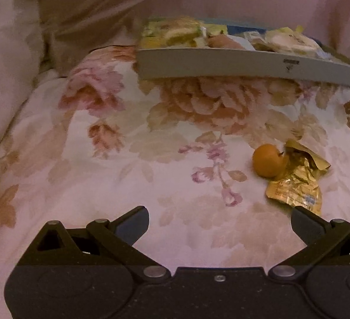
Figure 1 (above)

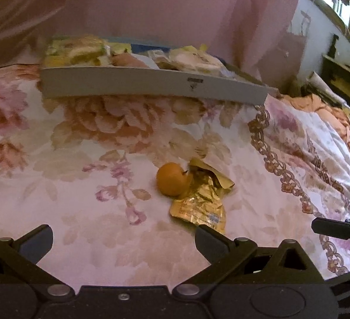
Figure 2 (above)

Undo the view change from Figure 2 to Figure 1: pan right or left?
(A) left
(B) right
(B) right
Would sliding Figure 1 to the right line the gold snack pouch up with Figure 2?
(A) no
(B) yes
(A) no
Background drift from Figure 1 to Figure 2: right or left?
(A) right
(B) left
(B) left
